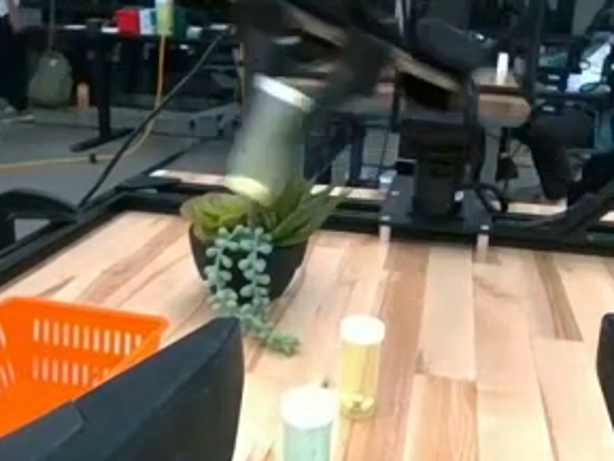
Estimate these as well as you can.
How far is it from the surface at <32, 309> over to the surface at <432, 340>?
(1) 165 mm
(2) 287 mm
2

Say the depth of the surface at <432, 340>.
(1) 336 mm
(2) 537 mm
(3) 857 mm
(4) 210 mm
2

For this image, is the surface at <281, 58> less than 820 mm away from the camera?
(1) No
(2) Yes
2

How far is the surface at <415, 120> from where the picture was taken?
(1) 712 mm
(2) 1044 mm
1

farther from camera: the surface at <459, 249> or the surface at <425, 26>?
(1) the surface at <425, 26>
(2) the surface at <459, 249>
2

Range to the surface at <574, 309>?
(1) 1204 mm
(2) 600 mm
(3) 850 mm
2

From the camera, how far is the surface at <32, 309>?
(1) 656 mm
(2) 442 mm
2

